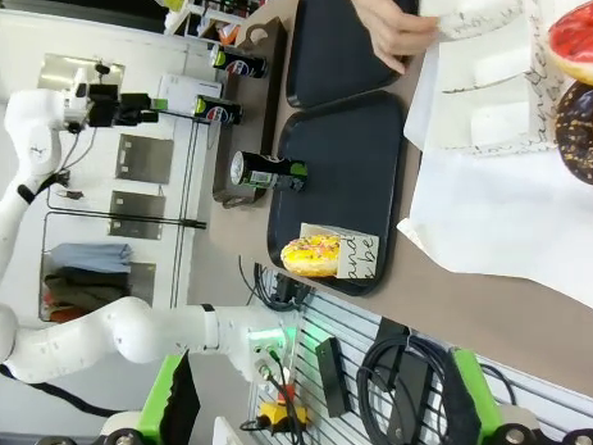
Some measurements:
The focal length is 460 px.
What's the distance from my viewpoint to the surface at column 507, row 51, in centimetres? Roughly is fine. ~36 cm
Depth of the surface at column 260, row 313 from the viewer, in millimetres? ~1069 mm
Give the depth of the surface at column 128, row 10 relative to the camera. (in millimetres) ~4235 mm
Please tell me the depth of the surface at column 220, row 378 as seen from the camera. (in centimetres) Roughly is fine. ~261 cm
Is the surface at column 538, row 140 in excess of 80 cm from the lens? no
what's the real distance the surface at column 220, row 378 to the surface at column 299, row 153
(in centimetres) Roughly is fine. ~216 cm
